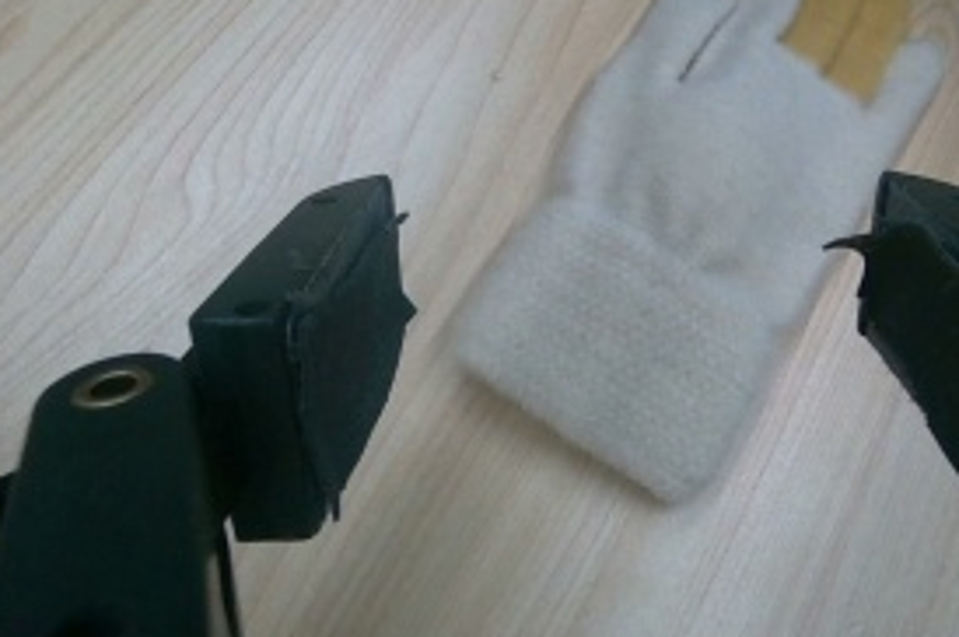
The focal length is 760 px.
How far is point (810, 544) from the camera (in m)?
0.196
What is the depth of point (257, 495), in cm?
7.6
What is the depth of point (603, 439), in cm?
18.2
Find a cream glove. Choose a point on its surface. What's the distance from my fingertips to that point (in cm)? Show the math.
Where the fingertips would meet: pixel (618, 208), depth ≈ 10.8 cm
Cream glove: pixel (638, 302), depth ≈ 19.7 cm
Forward = object depth − fingertip depth = 19.7 − 10.8 = 8.9 cm
Right of the fingertips ≈ 0.9 cm
Down from the fingertips ≈ 2.0 cm
Total distance = √(forward² + right² + down²) = √(8.9² + 0.9² + 2.0²) = 9.2 cm
